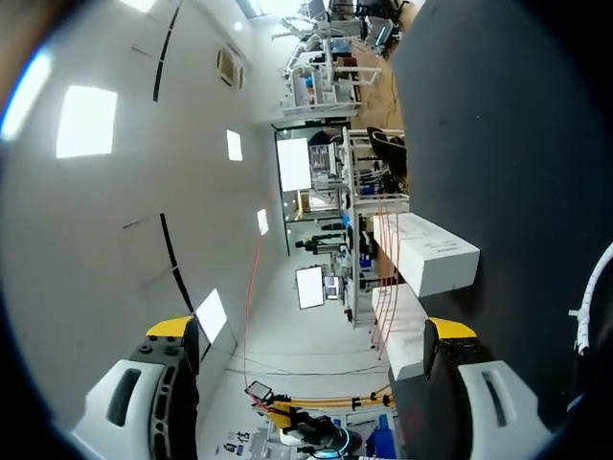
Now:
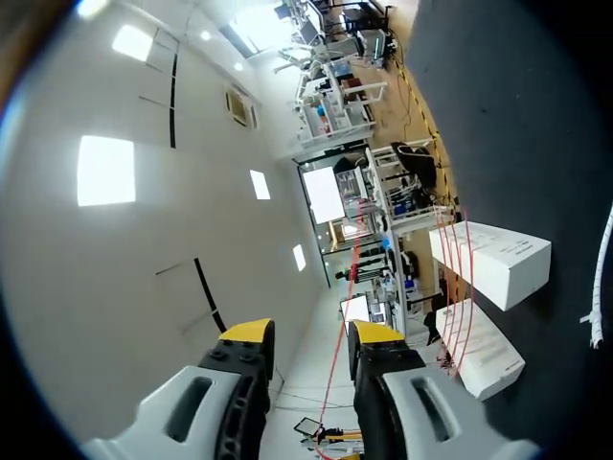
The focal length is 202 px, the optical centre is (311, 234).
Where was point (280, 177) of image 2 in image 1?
[255, 140]
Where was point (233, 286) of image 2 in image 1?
[195, 243]
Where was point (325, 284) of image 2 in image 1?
[284, 251]
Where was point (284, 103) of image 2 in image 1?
[275, 68]
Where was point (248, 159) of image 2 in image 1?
[227, 119]
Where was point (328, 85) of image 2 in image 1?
[322, 59]
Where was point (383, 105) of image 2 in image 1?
[373, 89]
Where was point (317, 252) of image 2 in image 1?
[281, 219]
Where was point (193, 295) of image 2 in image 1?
[157, 250]
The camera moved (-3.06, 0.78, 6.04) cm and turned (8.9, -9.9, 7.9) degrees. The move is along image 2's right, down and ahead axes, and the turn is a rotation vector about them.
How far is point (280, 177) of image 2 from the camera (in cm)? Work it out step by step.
Same point in image 1: (255, 140)
Lens distortion: too large to triangulate
Depth by eye ≈ 488.5 cm
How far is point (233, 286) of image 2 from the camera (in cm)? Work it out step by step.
Same point in image 1: (195, 243)
Lens distortion: too large to triangulate
Depth by eye ≈ 234.7 cm
